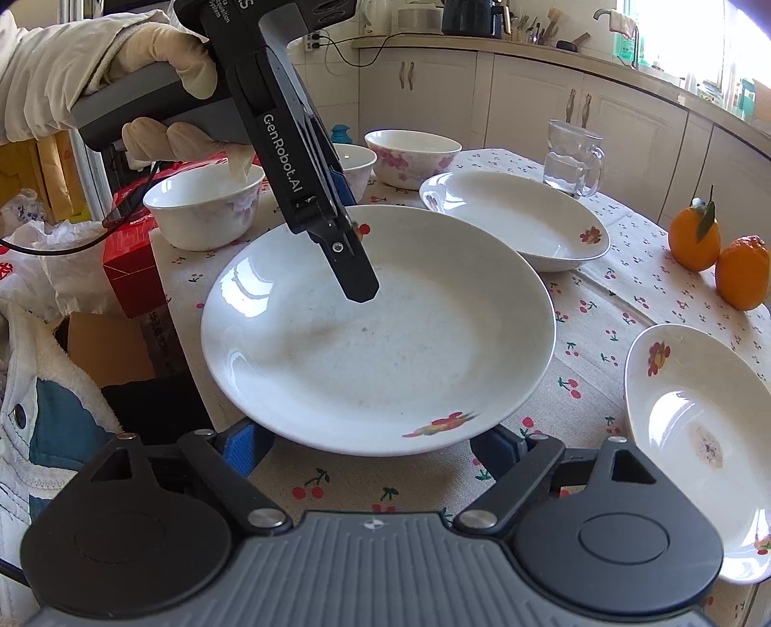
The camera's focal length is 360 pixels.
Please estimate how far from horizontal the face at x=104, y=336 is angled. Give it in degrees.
25°.

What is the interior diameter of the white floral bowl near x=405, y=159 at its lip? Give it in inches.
4 in.

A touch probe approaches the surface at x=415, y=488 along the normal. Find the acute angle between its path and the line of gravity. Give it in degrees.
0°.

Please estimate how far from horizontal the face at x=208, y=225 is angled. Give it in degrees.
69°.

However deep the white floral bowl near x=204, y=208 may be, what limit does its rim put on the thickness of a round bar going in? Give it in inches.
4 in.

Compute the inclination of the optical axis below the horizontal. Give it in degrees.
41°.

